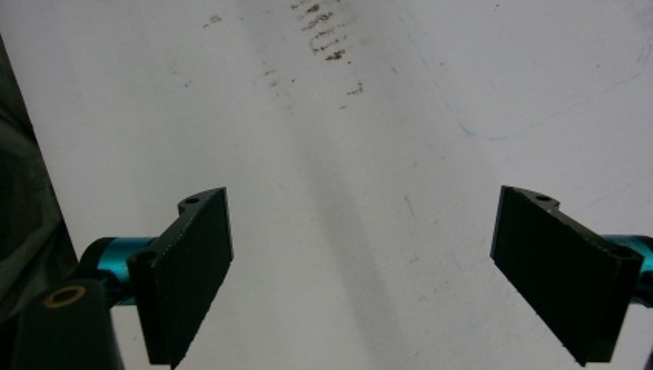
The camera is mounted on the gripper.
- At what distance from the camera does point (364,341) appear? Roughly is fine.
- Approximately 9 inches
- How much depth separates point (214,252) from point (330,215)? Roughly is fine.
- Approximately 6 inches
- Say the depth of point (156,105). Roughly is fine.
- Approximately 10 inches
- distance from point (156,105) to point (364,341)? Roughly is fine.
- Approximately 9 inches
- Range to point (427,91)? Roughly is fine.
- Approximately 10 inches
- how far is point (427,91) from point (134,113) in real life
Roughly is fine.
- Approximately 9 inches
- Is point (586,59) more distant from the camera than 5.7 inches?
- Yes
